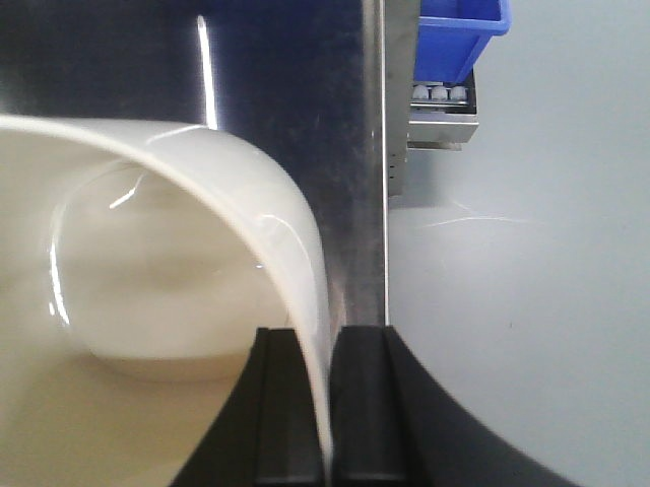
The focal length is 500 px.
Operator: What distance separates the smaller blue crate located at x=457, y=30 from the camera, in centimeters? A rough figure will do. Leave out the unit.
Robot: 86
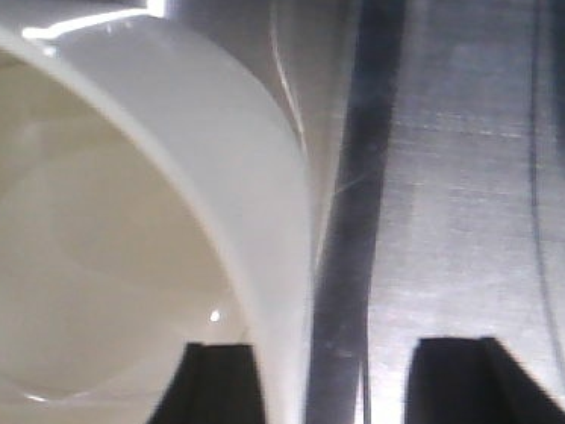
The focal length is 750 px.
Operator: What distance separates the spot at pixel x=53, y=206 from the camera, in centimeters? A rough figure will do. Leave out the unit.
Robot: 19
